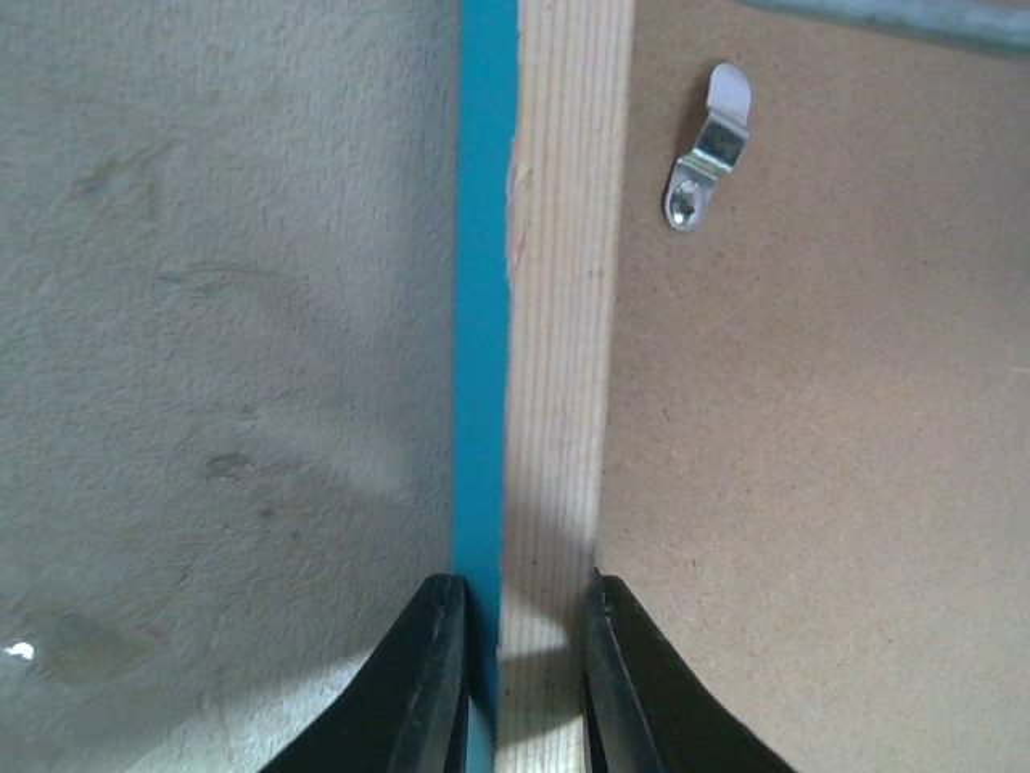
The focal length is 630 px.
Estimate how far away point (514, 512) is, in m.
0.078
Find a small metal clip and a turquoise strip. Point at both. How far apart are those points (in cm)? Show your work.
Small metal clip: at (713, 157), depth ≈ 9.5 cm
Turquoise strip: at (470, 535), depth ≈ 8.8 cm
Gap in the image plane ≈ 6.6 cm
Depth gap = 9.5 − 8.8 = 0.7 cm
Total distance = √(gap in the image plane² + depth gap²) = √(6.6² + 0.7²) = 6.6 cm
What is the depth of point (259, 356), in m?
0.081
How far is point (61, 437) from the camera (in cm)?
7.3
